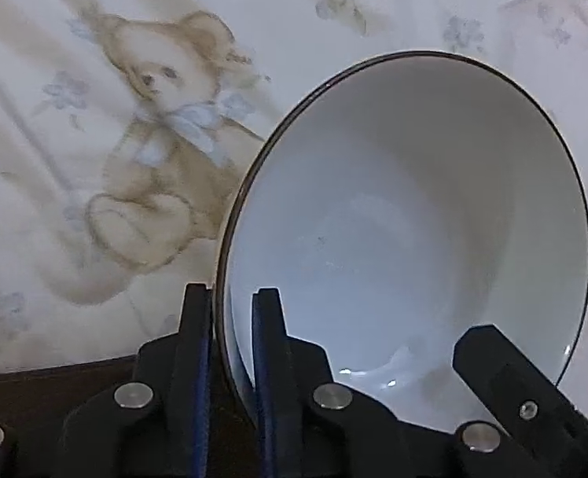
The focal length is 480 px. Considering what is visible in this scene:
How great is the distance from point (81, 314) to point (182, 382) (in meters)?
0.13

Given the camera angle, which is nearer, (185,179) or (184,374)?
(184,374)

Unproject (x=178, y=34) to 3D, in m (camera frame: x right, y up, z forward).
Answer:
(-0.054, 0.097, 0.211)

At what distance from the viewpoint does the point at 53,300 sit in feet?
0.64

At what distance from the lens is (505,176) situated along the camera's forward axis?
6.13 inches

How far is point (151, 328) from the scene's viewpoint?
0.672 ft

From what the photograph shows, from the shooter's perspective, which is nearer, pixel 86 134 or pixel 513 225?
pixel 513 225

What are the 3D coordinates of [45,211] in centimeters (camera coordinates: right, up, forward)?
(-11.1, 1.0, 19.9)

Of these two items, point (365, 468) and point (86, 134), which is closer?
point (365, 468)

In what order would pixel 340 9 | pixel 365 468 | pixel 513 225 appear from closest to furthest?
pixel 365 468
pixel 513 225
pixel 340 9

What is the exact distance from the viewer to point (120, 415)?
7.4cm

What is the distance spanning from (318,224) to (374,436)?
92 millimetres

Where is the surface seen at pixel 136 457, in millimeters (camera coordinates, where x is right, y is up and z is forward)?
(-24, -37, 71)

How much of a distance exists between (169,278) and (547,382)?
15.6 centimetres

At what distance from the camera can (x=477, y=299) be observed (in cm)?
17.1

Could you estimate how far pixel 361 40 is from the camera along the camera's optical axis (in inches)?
8.87

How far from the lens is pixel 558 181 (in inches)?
5.67

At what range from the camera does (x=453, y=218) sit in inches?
6.72

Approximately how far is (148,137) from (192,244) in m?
0.05

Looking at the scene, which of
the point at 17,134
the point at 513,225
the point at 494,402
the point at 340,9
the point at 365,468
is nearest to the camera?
the point at 365,468

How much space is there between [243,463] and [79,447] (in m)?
0.15

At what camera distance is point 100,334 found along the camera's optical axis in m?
0.20

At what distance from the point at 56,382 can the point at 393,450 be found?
0.563 feet
